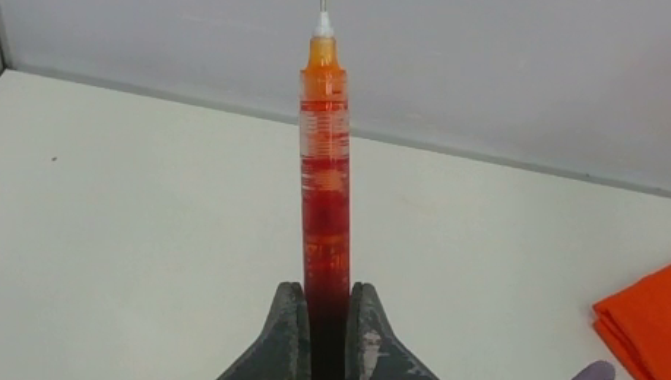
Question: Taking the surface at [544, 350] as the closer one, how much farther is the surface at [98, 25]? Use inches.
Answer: 4.9 inches.

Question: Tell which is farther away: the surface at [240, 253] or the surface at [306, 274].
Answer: The surface at [240, 253].

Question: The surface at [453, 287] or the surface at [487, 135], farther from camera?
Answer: The surface at [487, 135].

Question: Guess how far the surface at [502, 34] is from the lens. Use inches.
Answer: 25.5 inches.

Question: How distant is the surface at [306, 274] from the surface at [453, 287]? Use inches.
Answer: 18.6 inches.

